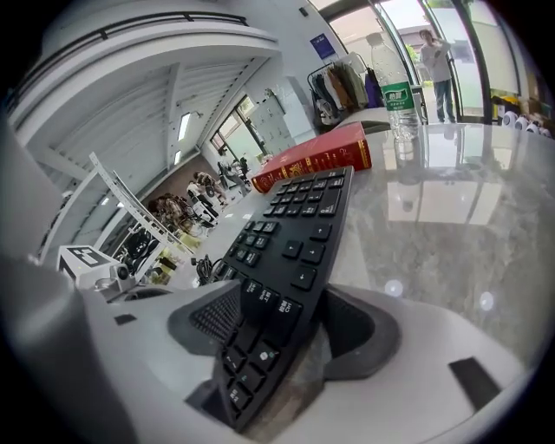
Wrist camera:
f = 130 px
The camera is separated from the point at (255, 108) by 243.2 centimeters.
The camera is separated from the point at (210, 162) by 549.3 centimeters.
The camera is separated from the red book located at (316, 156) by 22.2 centimeters.
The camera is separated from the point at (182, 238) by 163.5 centimeters.
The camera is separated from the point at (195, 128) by 342.6 centimeters.
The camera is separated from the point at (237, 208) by 39.2 centimeters.
